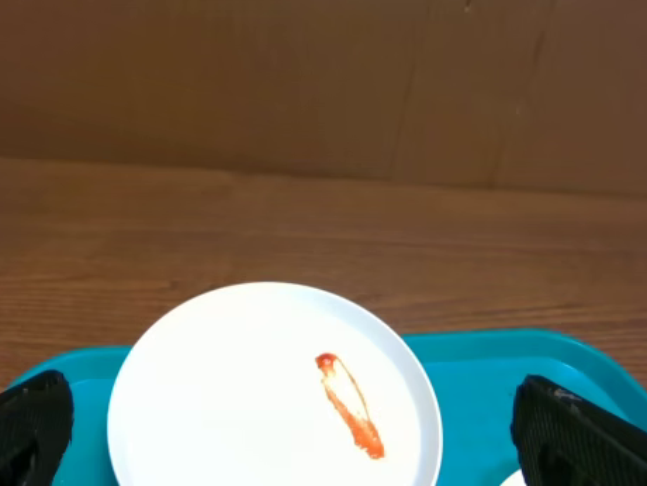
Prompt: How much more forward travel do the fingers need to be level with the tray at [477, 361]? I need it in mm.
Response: 199 mm

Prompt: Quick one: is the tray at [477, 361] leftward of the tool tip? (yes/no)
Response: No

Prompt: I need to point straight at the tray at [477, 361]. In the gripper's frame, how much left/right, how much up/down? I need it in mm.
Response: 141 mm to the right, 167 mm down

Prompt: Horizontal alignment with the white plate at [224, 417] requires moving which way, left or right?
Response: Left

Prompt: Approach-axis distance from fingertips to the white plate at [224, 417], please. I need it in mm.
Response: 129 mm

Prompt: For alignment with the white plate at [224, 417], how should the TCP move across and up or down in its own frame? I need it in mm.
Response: 41 mm to the left, 150 mm down

